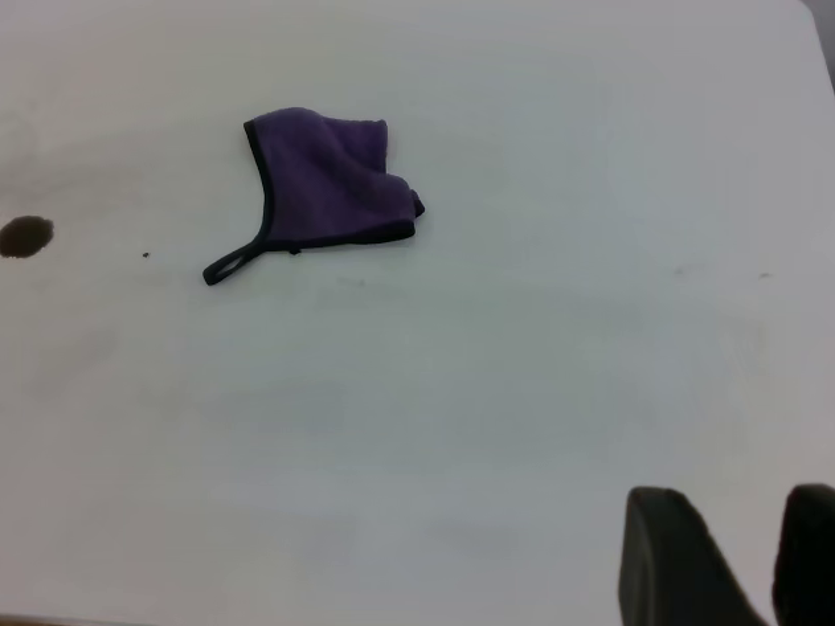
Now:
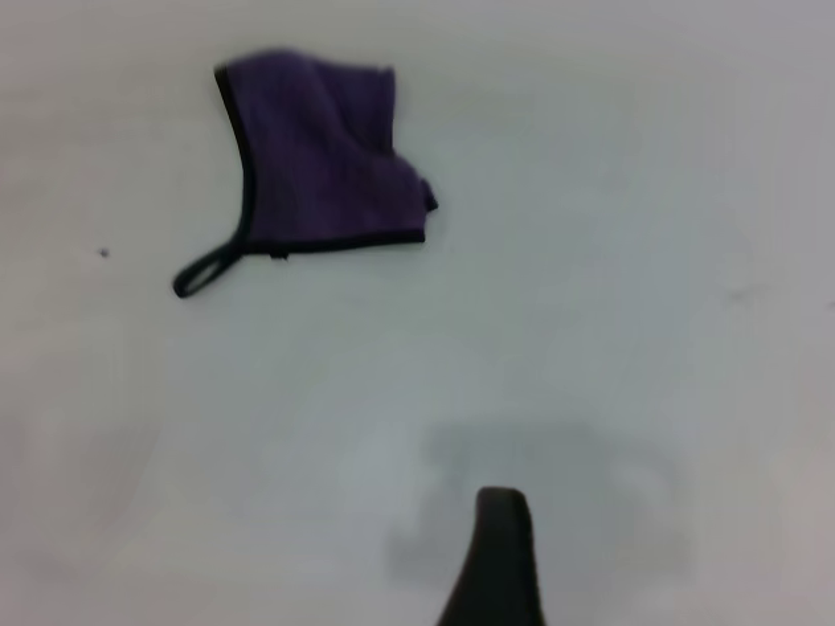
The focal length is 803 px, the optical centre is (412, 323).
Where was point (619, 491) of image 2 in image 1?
[605, 420]
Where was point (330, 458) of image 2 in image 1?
[340, 402]
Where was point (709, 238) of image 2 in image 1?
[656, 227]
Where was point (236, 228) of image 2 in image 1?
[257, 233]
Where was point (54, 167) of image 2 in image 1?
[108, 197]
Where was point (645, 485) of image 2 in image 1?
[627, 413]
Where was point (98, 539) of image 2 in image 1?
[126, 477]
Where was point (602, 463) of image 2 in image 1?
[586, 398]
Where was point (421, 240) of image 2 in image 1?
[412, 234]
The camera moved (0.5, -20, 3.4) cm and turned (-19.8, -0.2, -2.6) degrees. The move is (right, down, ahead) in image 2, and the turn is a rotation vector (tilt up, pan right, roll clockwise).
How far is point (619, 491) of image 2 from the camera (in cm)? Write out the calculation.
Match in image 1: (605, 420)
Lens distortion: small
Corrected for the turn = (605, 420) rotated by (19.8, 0.2, 2.6) degrees = (613, 148)
Shift in y = 148 - 491 = -343 px
Pixels from centre = 148 - 323 = -175 px
Depth = (focal length * move down - pixels from centre * move ahead) / shift = (803 * (-20) - (-175) * 3.4) / (-343) = (-16060 - (-595)) / (-343) = -15465 / (-343) = 45.1 cm
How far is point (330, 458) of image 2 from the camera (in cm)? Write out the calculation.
Match in image 1: (340, 402)
Lens distortion: small
Corrected for the turn = (340, 402) rotated by (19.8, 0.2, 2.6) degrees = (344, 117)
Shift in y = 117 - 458 = -341 px
Pixels from centre = 117 - 323 = -206 px
Depth = (focal length * move down - pixels from centre * move ahead) / shift = (803 * (-20) - (-206) * 3.4) / (-341) = (-16060 - (-700.4)) / (-341) = -15359.6 / (-341) = 45.0 cm
